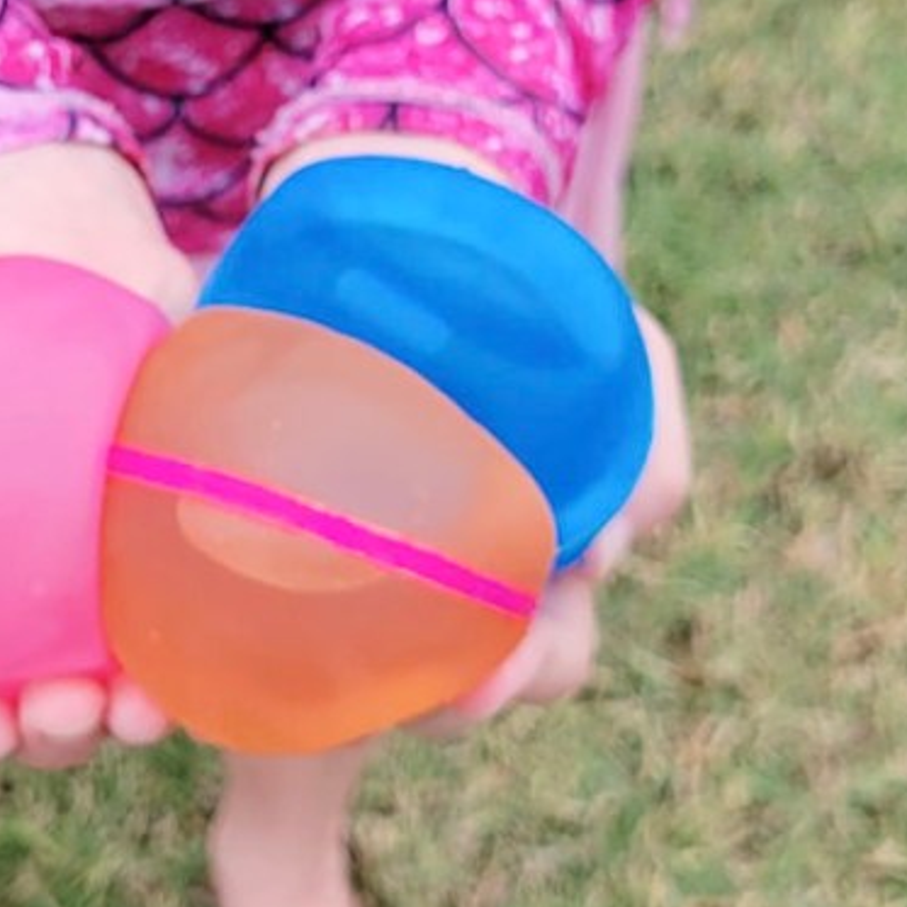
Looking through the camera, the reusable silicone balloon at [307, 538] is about 470 millimetres away.
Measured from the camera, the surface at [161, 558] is 476 millimetres away.
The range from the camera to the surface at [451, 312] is 491 millimetres.
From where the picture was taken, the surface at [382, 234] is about 494 millimetres away.
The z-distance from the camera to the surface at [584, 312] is 494 millimetres.
